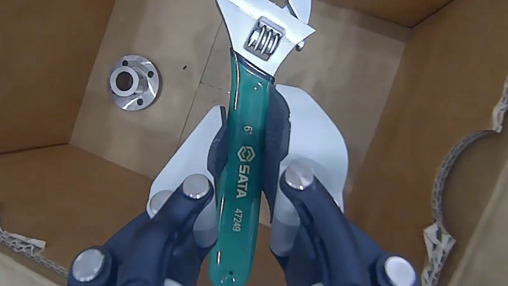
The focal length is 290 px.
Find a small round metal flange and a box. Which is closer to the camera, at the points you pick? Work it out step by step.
Small round metal flange: at (135, 82), depth ≈ 28.2 cm
Box: at (483, 1), depth ≈ 16.1 cm
Compare the depths: 16.1 < 28.2
Closer: box
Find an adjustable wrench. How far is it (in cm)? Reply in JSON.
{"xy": [262, 45], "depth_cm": 12.0}
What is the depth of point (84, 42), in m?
0.28
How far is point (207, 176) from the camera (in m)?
0.09
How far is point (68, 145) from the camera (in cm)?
30.6
